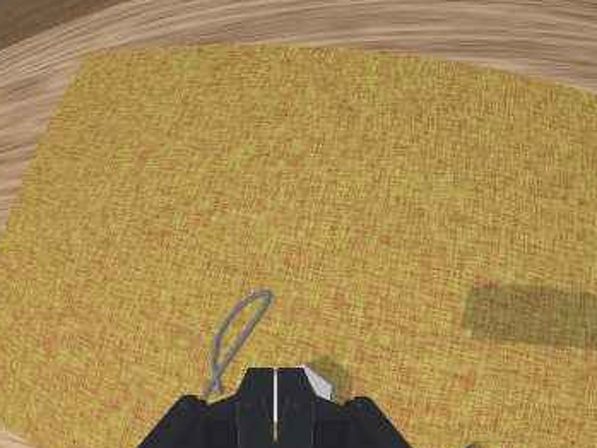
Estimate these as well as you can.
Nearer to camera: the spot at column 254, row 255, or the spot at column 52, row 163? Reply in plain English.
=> Between the spot at column 254, row 255 and the spot at column 52, row 163, the one that comes first in depth is the spot at column 254, row 255.
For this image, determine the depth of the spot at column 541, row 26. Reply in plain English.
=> The camera sees the spot at column 541, row 26 at a depth of 13.7 inches.
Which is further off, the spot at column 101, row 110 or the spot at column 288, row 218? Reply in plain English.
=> In terms of distance to the camera, between the spot at column 101, row 110 and the spot at column 288, row 218 the larger belongs to the spot at column 101, row 110.
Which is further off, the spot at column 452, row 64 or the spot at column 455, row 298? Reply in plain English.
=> Comparing the spot at column 455, row 298 and the spot at column 452, row 64, the more distant object is the spot at column 452, row 64.
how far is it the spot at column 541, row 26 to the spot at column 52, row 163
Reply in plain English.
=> In the real scene, the spot at column 541, row 26 and the spot at column 52, row 163 are separated by 19.6 inches, point to point.
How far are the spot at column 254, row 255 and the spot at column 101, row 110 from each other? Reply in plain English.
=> The vector from the spot at column 254, row 255 to the spot at column 101, row 110 has a length of 9.4 inches.
